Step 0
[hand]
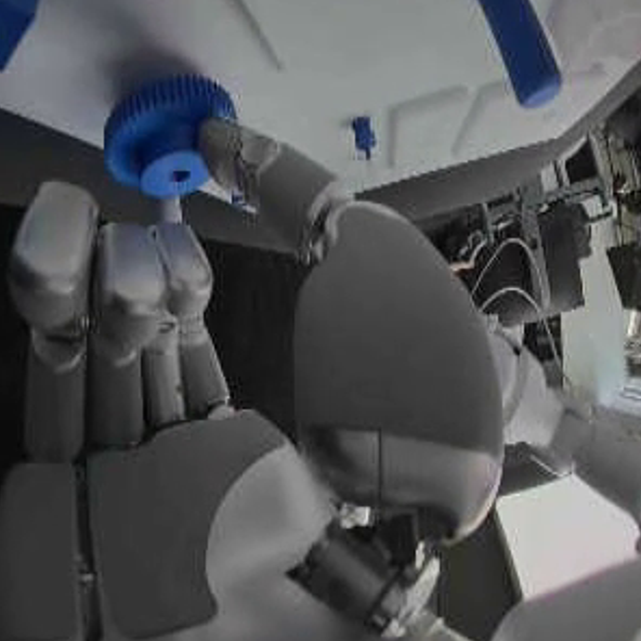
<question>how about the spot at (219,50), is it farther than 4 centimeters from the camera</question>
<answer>yes</answer>
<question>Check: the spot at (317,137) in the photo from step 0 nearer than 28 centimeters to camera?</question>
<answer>yes</answer>
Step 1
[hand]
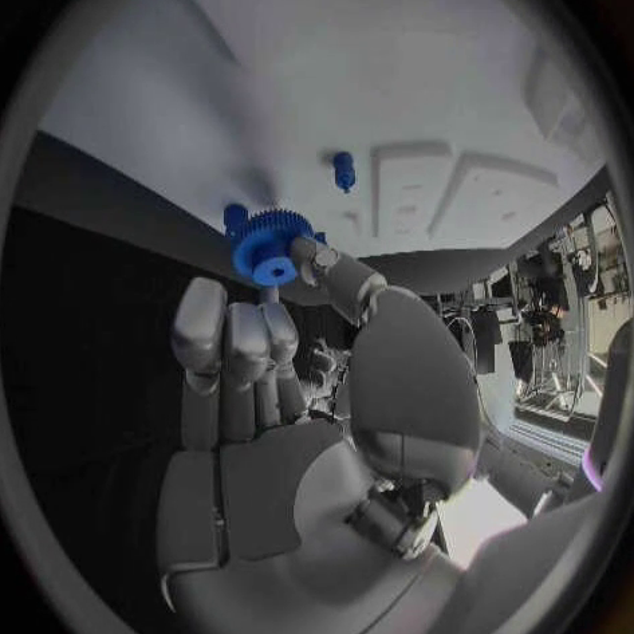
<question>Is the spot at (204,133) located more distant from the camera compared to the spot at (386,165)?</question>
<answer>no</answer>
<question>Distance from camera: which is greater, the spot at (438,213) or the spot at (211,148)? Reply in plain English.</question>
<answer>In this photo, of the spot at (438,213) and the spot at (211,148), the more distant one is the spot at (438,213).</answer>
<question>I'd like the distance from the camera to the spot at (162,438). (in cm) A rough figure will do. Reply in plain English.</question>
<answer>The spot at (162,438) has a depth from the camera of 39 centimeters.</answer>
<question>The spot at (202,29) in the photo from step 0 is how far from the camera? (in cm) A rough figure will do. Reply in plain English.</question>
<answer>The range from the camera to the spot at (202,29) in the photo from step 0 is 8 centimeters.</answer>
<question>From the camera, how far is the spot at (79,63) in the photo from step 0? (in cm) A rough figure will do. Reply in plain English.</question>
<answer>The spot at (79,63) in the photo from step 0 sits 6 centimeters from the camera.</answer>
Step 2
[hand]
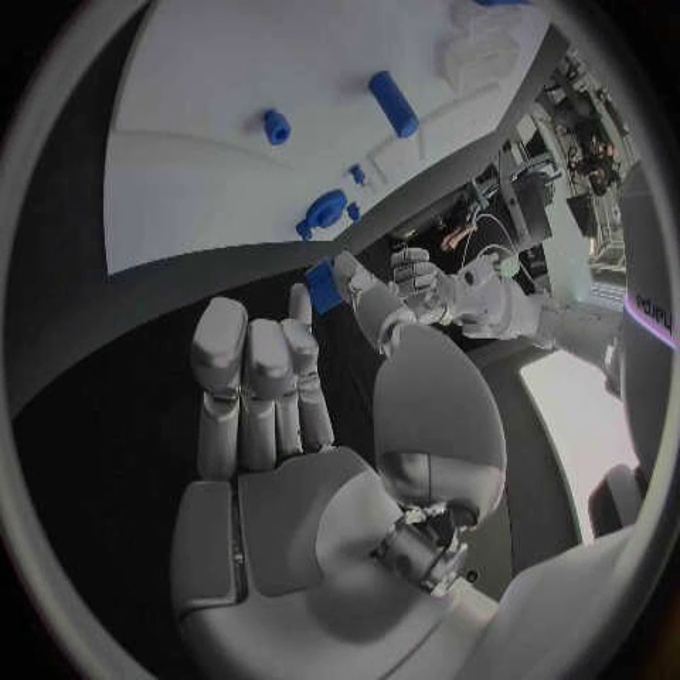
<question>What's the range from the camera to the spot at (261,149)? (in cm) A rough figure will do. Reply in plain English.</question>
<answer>The camera sees the spot at (261,149) at a depth of 10 centimeters.</answer>
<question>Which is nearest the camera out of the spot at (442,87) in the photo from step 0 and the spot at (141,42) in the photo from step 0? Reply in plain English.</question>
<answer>Between the spot at (442,87) in the photo from step 0 and the spot at (141,42) in the photo from step 0, the one closer to the camera is the spot at (141,42) in the photo from step 0.</answer>
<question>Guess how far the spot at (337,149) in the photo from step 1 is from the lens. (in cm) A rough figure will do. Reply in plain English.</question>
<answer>Relative to the camera, the spot at (337,149) in the photo from step 1 sits at a depth of 10 centimeters.</answer>
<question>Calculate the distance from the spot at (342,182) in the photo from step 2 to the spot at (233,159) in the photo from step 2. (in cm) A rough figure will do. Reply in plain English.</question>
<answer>The distance separating the spot at (342,182) in the photo from step 2 and the spot at (233,159) in the photo from step 2 is roughly 15 centimeters.</answer>
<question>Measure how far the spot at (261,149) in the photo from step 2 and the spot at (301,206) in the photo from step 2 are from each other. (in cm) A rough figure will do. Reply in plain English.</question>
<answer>The spot at (261,149) in the photo from step 2 and the spot at (301,206) in the photo from step 2 are 11 centimeters apart.</answer>
